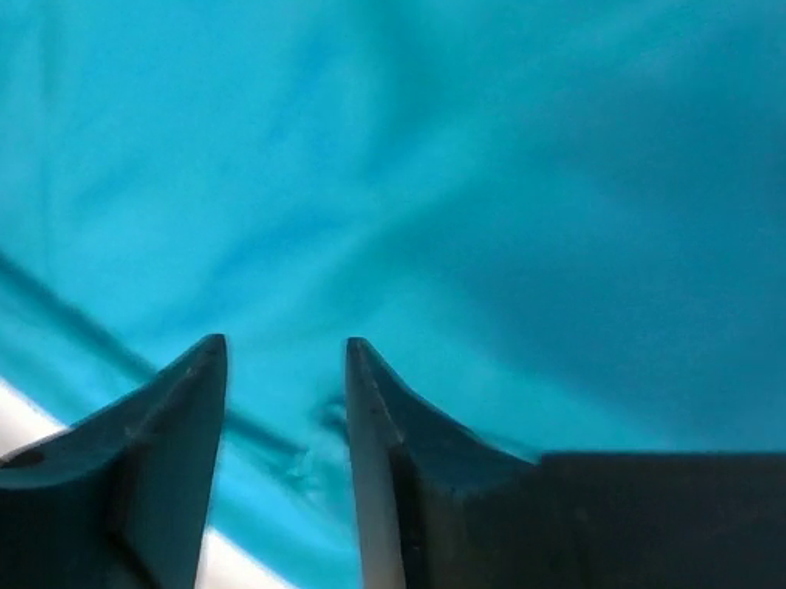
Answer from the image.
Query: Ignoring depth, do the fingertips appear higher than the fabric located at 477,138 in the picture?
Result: no
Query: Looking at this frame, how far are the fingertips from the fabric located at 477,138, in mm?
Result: about 90 millimetres
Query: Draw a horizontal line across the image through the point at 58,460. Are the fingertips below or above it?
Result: above
